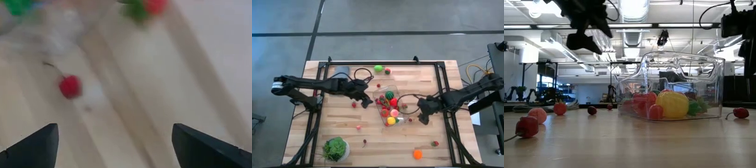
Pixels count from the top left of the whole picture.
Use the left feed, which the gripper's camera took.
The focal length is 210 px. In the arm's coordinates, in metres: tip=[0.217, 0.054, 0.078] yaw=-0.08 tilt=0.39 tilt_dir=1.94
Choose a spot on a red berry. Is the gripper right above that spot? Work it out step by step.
Red berry: pixel (69, 86)
Going straight down, the gripper lands at: (129, 115)
Offset right in the image ≈ -0.055 m
Offset up in the image ≈ 0.029 m
Image right, in the arm's axes = (cos(yaw), sin(yaw)) = (cos(-0.08), sin(-0.08)) = (0.997, -0.080)
Image up, in the arm's axes = (-sin(yaw), cos(yaw)) = (0.080, 0.997)
Move = offset right · image right + offset up · image up = -0.055 · (0.997, -0.080) + 0.029 · (0.080, 0.997) = (-0.053, 0.033) m
Target = tip + move = (0.217, 0.054) + (-0.053, 0.033) = (0.164, 0.087) m
Distance to move = √((-0.053)² + 0.033²) = 0.062 m
Lined up (within 0.02 m)? 0.062 ≥ 0.02, so no
